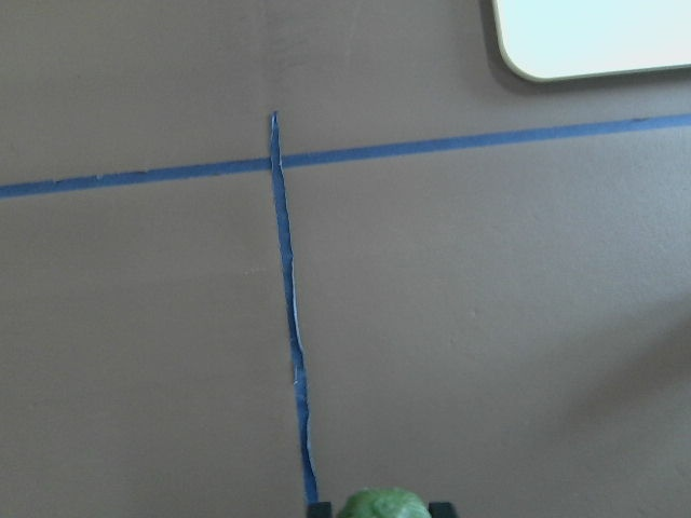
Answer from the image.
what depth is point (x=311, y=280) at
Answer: Close to 0.387 m.
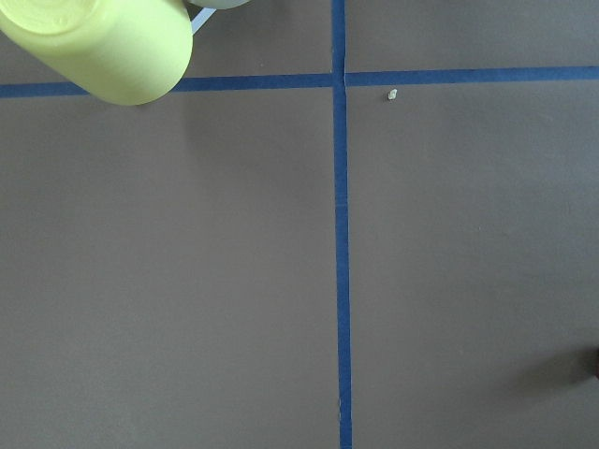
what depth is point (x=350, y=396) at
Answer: Close to 0.348 m.
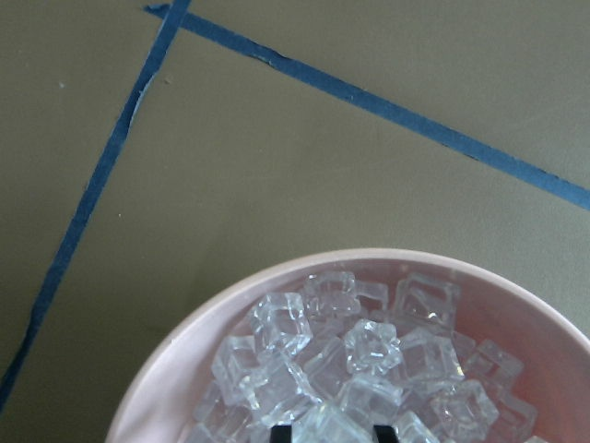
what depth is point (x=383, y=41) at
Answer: Close to 0.247 m.
